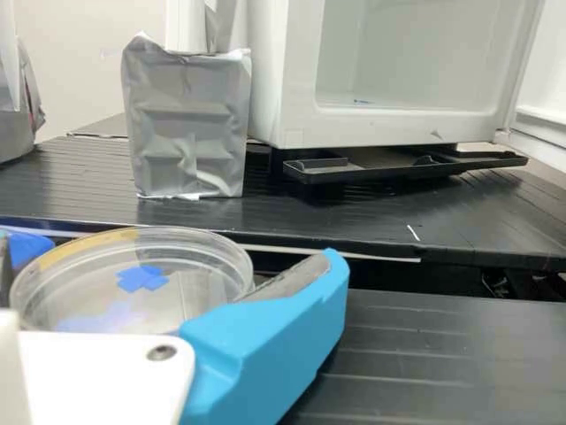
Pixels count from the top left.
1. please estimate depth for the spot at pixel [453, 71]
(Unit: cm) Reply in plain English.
Close to 51.2cm.
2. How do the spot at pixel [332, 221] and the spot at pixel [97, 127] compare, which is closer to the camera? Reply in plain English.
Going with the spot at pixel [332, 221].
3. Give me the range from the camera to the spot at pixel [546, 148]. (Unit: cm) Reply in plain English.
Maybe 37.4cm.
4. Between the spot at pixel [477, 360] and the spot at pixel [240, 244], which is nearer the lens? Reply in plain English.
The spot at pixel [477, 360], I think.
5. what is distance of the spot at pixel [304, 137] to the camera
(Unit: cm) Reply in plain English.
Estimated at 33.6cm.
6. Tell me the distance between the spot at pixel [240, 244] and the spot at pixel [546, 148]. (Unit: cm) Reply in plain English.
Around 31.2cm.
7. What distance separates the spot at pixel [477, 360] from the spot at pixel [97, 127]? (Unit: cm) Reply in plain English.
Approximately 57.6cm.
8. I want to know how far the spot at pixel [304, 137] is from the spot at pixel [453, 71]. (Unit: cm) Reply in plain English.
The distance is about 29.4cm.
